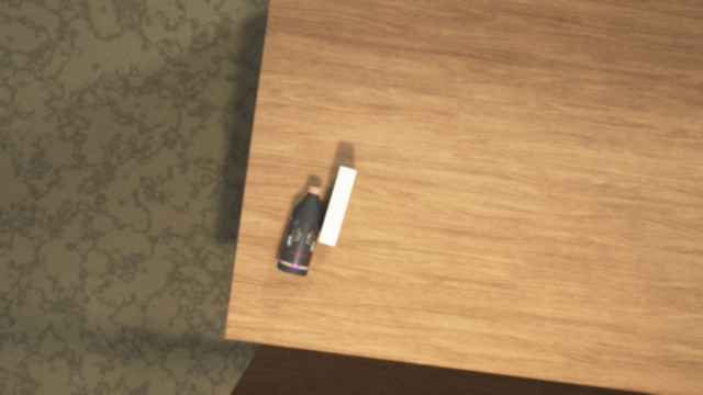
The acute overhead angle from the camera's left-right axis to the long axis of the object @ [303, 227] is 74 degrees.
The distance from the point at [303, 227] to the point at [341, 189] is 0.110 m.
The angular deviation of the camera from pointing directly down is 1 degree.
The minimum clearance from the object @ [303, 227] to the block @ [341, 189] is 0.007 m.
